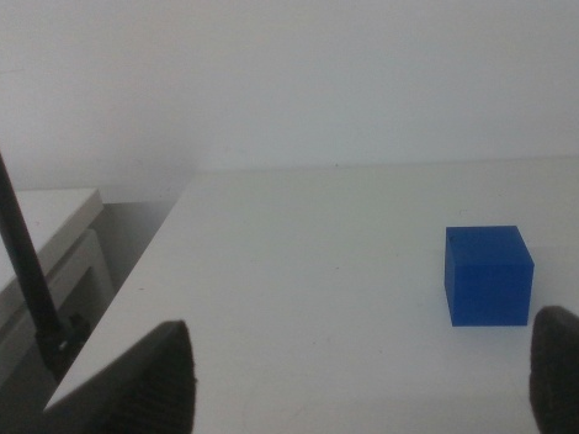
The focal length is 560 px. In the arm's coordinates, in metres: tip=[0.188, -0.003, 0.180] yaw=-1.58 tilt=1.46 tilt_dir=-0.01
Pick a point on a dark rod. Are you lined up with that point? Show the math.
Dark rod: pixel (5, 212)
Where the gripper would land if lowered straight down: below the image
Offset right in the image ~ -0.265 m
Offset up in the image ~ 0.283 m
Image right, in the arm's axes = (cos(yaw), sin(yaw)) = (cos(-1.58), sin(-1.58)) = (-0.009, -1.000)
Image up, in the arm's axes = (-sin(yaw), cos(yaw)) = (1.000, -0.009)
Move = offset right * image right + offset up * image up = -0.265 * (-0.009, -1.000) + 0.283 * (1.000, -0.009) = (0.285, 0.262) m
Target = tip + move = (0.188, -0.003) + (0.285, 0.262) = (0.473, 0.259) m
Distance to move = sqrt(0.285**2 + 0.262**2) = 0.387 m
Lined up (within 0.02 m)? 0.387 >= 0.02, so no
